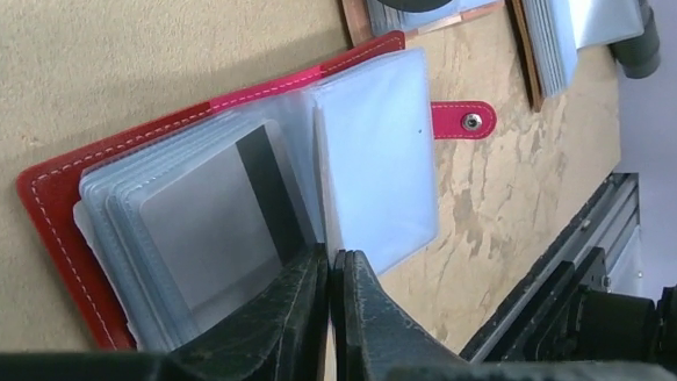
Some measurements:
Estimate the left/right move needed to align the gripper with the card holder at x=49, y=180. Left: 0.071m.
Let me know the depth of the card holder at x=49, y=180. Approx. 0.126m.
